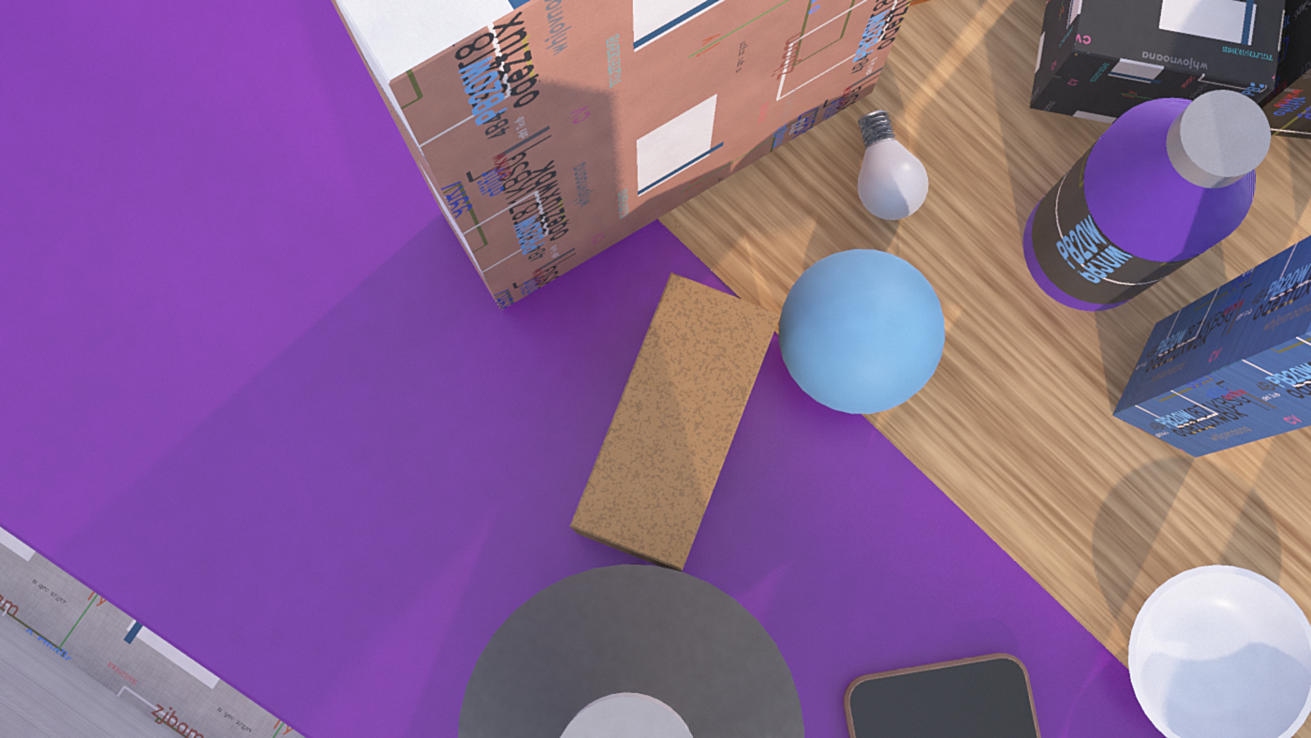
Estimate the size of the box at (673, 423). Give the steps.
True size ≈ 10.8 cm
Edge pixels: (624, 551), (724, 292)
Size in the image = sqrt((724 - 624)^2 + (551 - 292)^2) = 278 px
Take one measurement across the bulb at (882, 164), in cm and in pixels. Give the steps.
True size ≈ 2.5 cm
Edge pixels: (861, 164), (922, 164)
Size in the image = 922 - 861 = 61 px
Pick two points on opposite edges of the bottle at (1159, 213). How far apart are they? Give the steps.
True size ≈ 5.6 cm
Edge pixels: (1105, 131), (1191, 260)
Size in the image = sqrt((1191 - 1105)^2 + (260 - 131)^2) = 155 px
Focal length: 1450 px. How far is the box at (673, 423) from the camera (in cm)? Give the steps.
Distance from the camera = focal length * true size / size in the image = 1450 * 10.8 / 278 = 56.3 cm
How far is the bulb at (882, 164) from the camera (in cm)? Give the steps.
Distance from the camera = focal length * true size / size in the image = 1450 * 2.5 / 61 = 59.4 cm
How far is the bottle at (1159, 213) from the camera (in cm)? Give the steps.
Distance from the camera = focal length * true size / size in the image = 1450 * 5.6 / 155 = 52.4 cm
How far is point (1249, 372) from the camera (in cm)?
48.6
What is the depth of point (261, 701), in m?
0.594
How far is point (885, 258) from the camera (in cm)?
57.0
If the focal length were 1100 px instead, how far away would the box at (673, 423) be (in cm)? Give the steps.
Distance from the camera = focal length * true size / size in the image = 1100 * 10.8 / 278 = 42.7 cm
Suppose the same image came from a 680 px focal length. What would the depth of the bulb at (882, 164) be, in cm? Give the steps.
Distance from the camera = focal length * true size / size in the image = 680 * 2.5 / 61 = 27.9 cm
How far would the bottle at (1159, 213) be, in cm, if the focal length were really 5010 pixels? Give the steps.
Distance from the camera = focal length * true size / size in the image = 5010 * 5.6 / 155 = 181.0 cm
